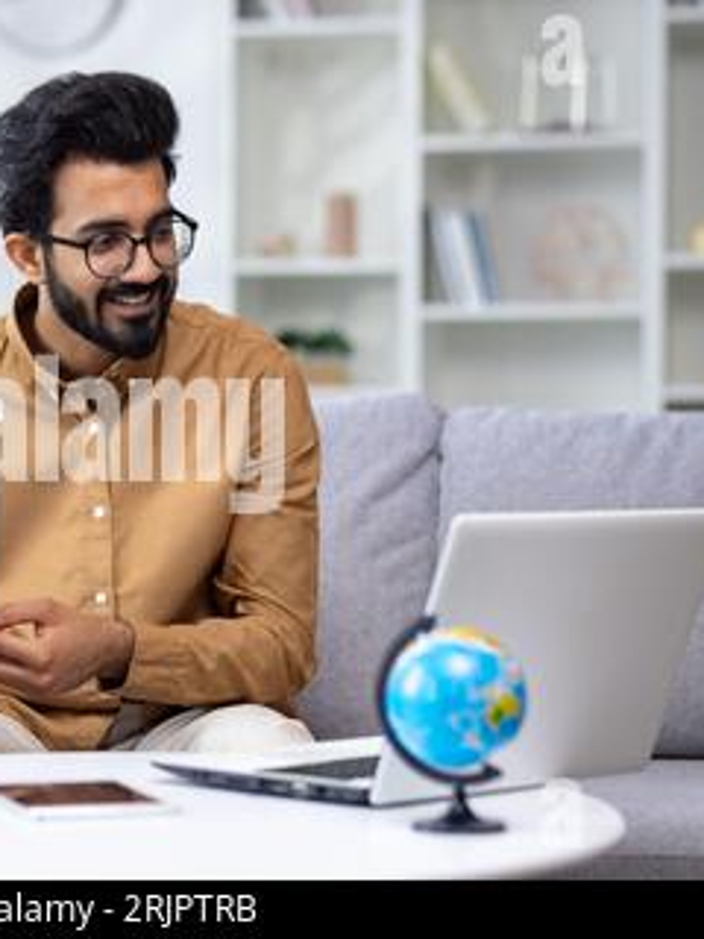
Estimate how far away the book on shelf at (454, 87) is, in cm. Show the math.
Edges: (430, 44), (483, 131)
Real size: about 22.9 cm
Apparent size = sqrt((483 - 430)^2 + (131 - 44)^2) = 102 px
Focal length: about 2170 px
Distance from the camera = focal length * real size / apparent size = 2170 * 22.9 / 102 = 487.2 cm
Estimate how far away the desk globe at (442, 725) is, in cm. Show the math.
Edges: (431, 615), (431, 833)
Real size: about 15.1 cm
Apparent size = 833 - 615 = 218 px
Distance from the camera = focal length * real size / apparent size = 2170 * 15.1 / 218 = 150.3 cm
